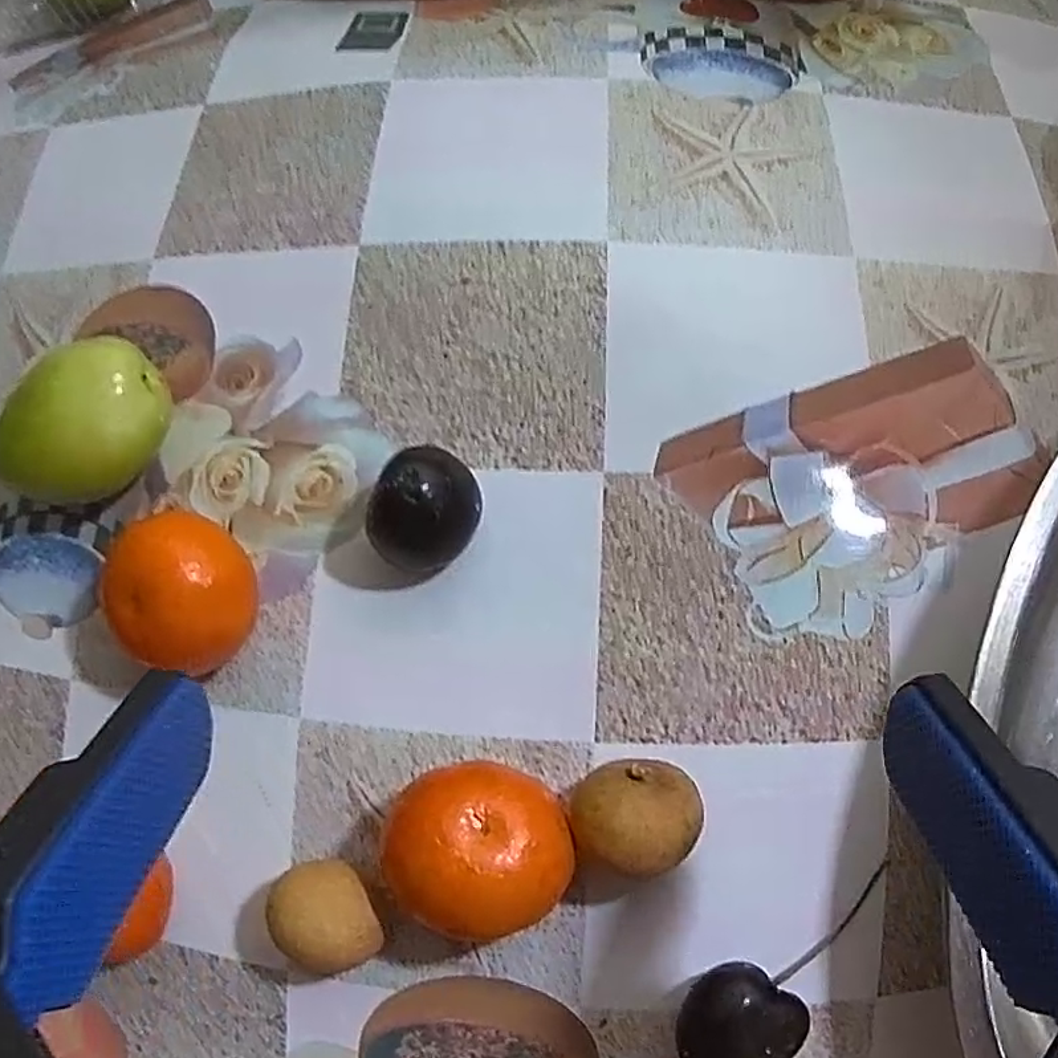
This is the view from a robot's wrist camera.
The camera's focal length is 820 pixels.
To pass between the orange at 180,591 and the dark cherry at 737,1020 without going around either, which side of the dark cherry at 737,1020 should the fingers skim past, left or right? Left
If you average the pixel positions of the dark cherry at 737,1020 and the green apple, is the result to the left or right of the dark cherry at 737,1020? Left
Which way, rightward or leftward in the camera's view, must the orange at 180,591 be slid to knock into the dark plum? Rightward
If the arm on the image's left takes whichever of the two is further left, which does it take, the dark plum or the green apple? The green apple
